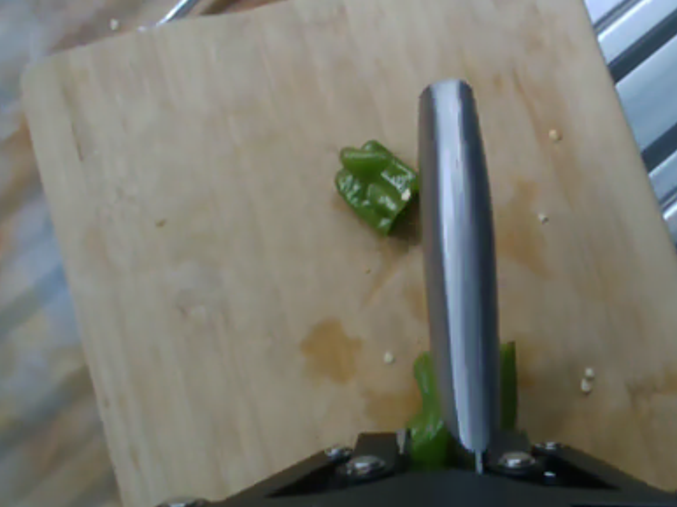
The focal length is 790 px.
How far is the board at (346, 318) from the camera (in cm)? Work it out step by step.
Physical size ≈ 23.4 cm
Edges: (95, 390), (665, 228)
Size in pixels = √((665 − 95)² + (390 − 228)²) = 593 px
Distance from the camera = focal length × physical size ÷ size in pixels = 790 × 23.4 ÷ 593 = 31.2 cm
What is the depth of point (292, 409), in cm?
30.8
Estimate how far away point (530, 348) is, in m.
0.314
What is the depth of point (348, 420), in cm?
30.8
